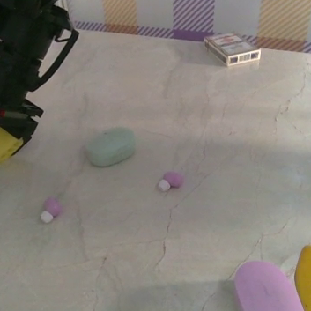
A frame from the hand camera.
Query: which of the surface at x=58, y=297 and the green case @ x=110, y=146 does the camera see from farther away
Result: green case @ x=110, y=146
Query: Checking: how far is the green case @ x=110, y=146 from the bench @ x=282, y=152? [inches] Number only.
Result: 7.7
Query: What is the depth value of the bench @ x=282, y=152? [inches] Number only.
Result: 16.2
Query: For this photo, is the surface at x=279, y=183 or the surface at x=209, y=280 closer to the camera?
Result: surface at x=209, y=280
